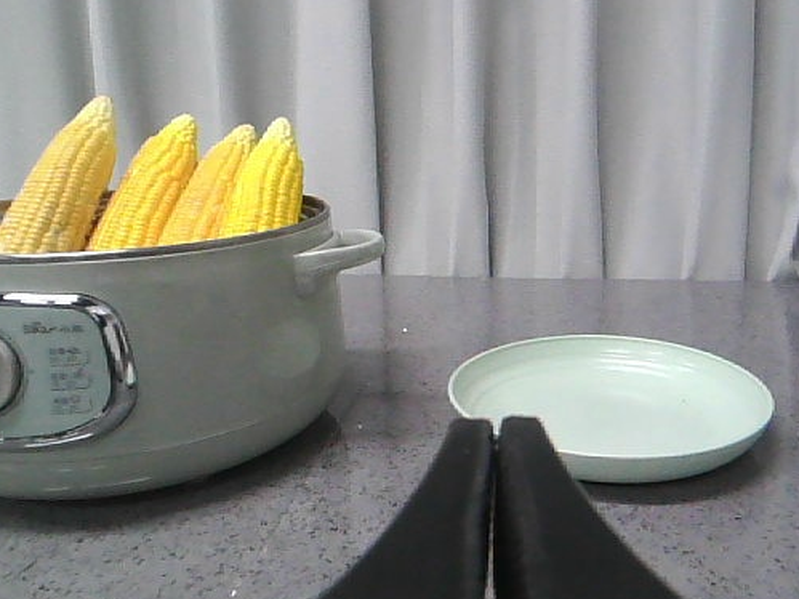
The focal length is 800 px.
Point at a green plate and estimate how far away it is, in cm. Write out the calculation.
Pixel: (631, 407)
Endpoints: (451, 398), (769, 419)
Size in the image = √((769 - 451)² + (419 - 398)²) = 319 px
True size ≈ 18.5 cm
Distance from the camera = focal length · true size / size in the image = 800 · 18.5 / 319 = 46.4 cm
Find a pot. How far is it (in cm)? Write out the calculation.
Pixel: (148, 367)
Endpoints: (162, 247), (205, 475)
Size in the image = √((205 - 162)² + (475 - 247)²) = 232 px
True size ≈ 11.9 cm
Distance from the camera = focal length · true size / size in the image = 800 · 11.9 / 232 = 41.0 cm
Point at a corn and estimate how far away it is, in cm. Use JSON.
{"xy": [52, 215], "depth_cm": 48.6}
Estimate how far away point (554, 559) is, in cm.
7.9
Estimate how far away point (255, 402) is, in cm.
41.0
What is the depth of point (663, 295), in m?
0.809
